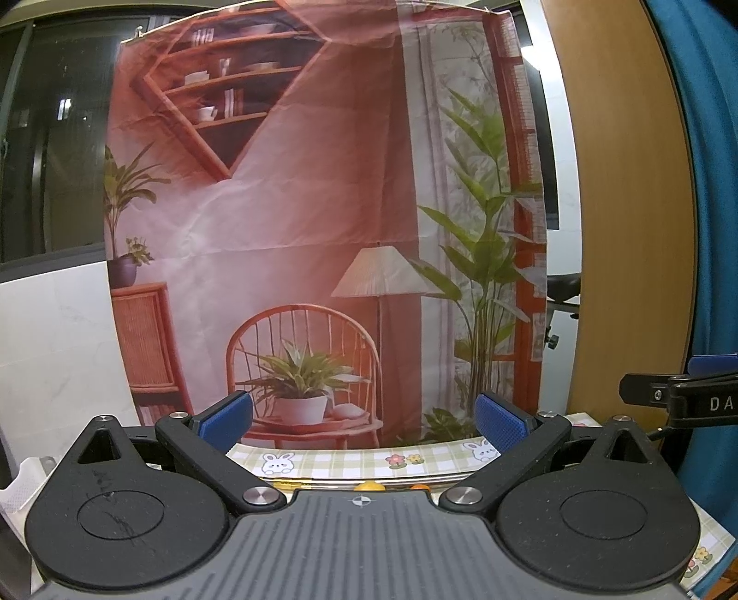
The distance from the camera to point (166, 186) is 29.6 in.
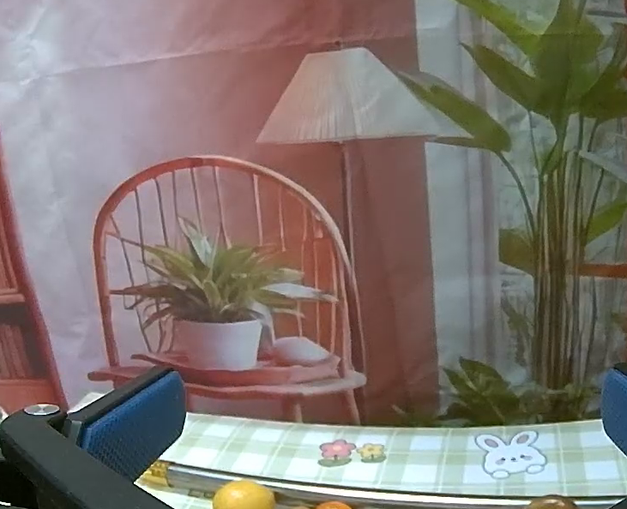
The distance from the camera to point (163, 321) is 39.1 in.
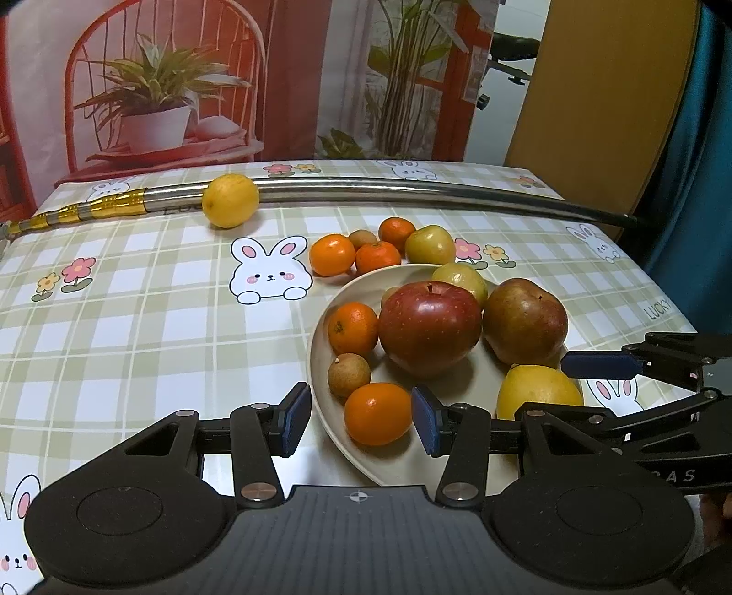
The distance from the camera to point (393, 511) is 2.2 in.
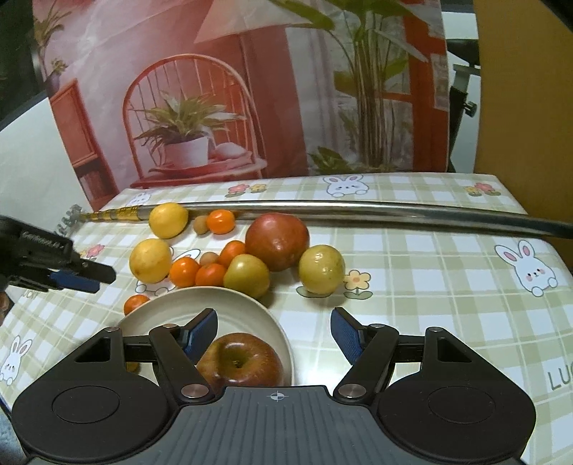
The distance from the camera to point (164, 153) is 28.3 in.
